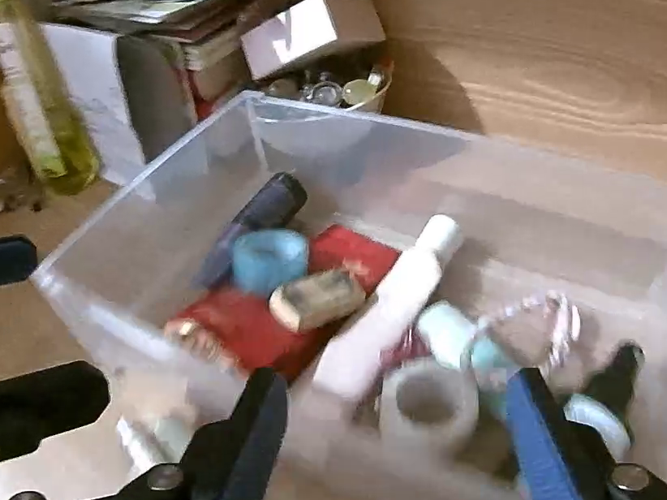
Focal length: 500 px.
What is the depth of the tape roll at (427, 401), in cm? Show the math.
True size ≈ 3.8 cm
Edge pixels: (380, 408), (478, 408)
Size in the image = 478 − 380 = 98 px
Depth = focal length × true size ÷ size in the image = 500 × 3.8 ÷ 98 = 19.4 cm
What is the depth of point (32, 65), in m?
0.277
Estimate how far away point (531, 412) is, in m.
0.099
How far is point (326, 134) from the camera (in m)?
0.269
